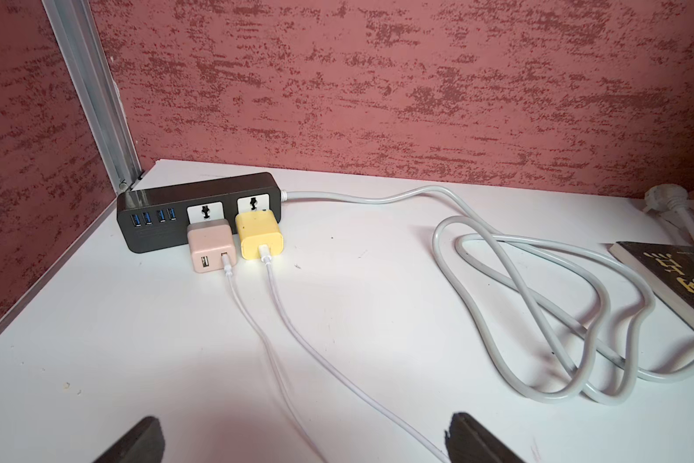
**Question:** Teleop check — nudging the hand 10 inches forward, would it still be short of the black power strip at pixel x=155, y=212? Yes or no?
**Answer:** no

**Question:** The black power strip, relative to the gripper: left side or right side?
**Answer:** left

